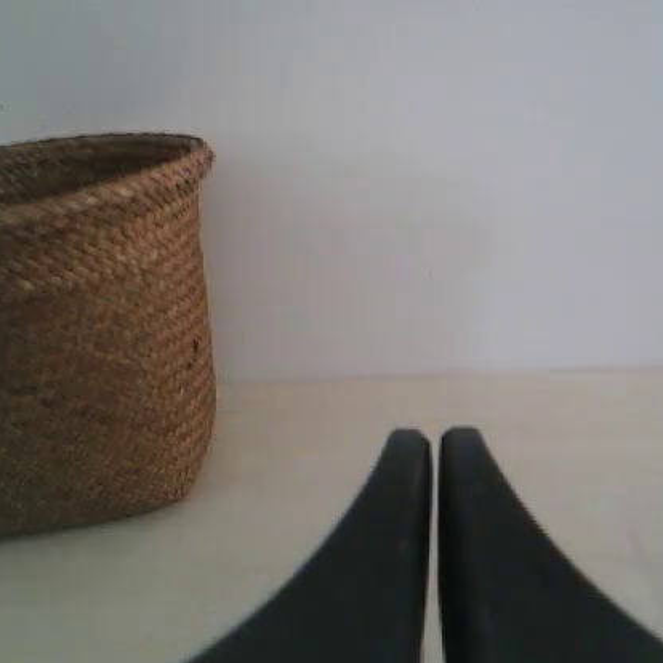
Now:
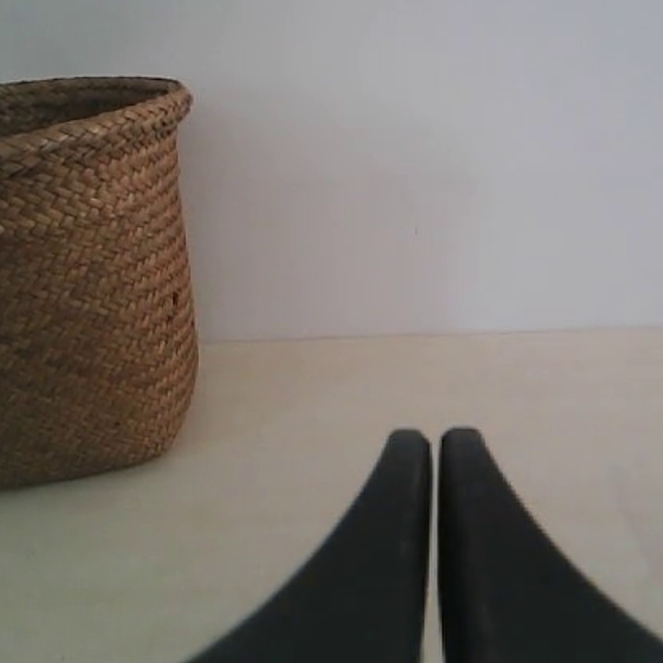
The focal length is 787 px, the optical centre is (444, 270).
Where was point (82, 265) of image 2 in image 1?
[106, 318]
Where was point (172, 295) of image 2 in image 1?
[192, 343]
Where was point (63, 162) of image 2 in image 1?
[91, 222]
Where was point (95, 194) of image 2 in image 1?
[120, 251]
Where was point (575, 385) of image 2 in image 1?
[586, 428]
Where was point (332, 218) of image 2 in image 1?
[346, 265]
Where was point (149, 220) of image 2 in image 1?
[172, 272]
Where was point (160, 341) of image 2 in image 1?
[180, 389]
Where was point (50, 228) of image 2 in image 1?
[76, 284]
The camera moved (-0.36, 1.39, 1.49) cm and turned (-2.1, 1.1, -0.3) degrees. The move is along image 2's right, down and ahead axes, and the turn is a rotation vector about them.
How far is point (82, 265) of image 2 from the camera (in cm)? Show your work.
Match in image 1: (106, 318)
Lens distortion: small
Corrected for the turn = (106, 318) rotated by (2.1, -1.1, 0.3) degrees = (88, 288)
Parallax in y = 288 - 265 = 23 px
Pixels from centre = 288 - 270 = 18 px
Depth = (focal length * move down - pixels from centre * move ahead) / parallax = (787 * 1.39 - 18 * 1.49) / 23 = (1093.93 - 26.82) / 23 = 1067.11 / 23 = 46.4 cm
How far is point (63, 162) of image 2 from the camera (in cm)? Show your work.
Match in image 1: (91, 222)
Lens distortion: small
Corrected for the turn = (91, 222) rotated by (2.1, -1.1, 0.3) degrees = (72, 190)
Parallax in y = 190 - 162 = 28 px
Pixels from centre = 190 - 270 = -80 px
Depth = (focal length * move down - pixels from centre * move ahead) / parallax = (787 * 1.39 - (-80) * 1.49) / 28 = (1093.93 - (-119.2)) / 28 = 1213.13 / 28 = 43.3 cm
